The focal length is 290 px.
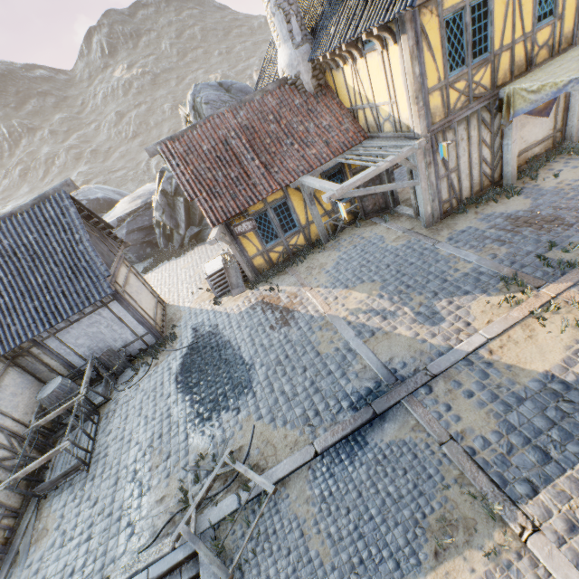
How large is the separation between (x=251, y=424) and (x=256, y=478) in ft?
4.35

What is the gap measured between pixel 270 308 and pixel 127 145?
63869 millimetres

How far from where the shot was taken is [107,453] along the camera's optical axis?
8117 millimetres

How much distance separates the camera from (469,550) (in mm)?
4027

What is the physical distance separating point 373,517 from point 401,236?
8309 millimetres

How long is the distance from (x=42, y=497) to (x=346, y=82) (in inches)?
612

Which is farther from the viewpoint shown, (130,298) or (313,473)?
(130,298)

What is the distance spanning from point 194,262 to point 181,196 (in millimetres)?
4924

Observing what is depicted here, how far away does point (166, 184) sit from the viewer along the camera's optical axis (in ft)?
59.8

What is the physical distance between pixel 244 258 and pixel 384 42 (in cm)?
784

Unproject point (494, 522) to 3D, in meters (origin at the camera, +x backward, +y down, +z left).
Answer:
(-4.13, 3.33, -2.93)

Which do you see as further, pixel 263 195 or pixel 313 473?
pixel 263 195

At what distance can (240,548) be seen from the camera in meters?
5.14

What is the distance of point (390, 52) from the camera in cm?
779

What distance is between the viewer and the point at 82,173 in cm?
5025

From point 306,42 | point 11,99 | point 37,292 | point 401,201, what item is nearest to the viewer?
point 37,292

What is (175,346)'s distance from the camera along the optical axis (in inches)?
424

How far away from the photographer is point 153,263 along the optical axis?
1891 cm

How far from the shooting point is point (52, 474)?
8188 mm

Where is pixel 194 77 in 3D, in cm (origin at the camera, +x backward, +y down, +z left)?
(-7012, -5139, 2290)

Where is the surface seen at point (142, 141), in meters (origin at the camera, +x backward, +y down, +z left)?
(-56.75, -29.00, 28.82)

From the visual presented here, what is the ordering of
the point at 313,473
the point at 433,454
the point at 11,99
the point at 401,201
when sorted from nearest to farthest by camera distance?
the point at 433,454, the point at 313,473, the point at 401,201, the point at 11,99

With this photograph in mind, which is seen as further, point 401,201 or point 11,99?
point 11,99
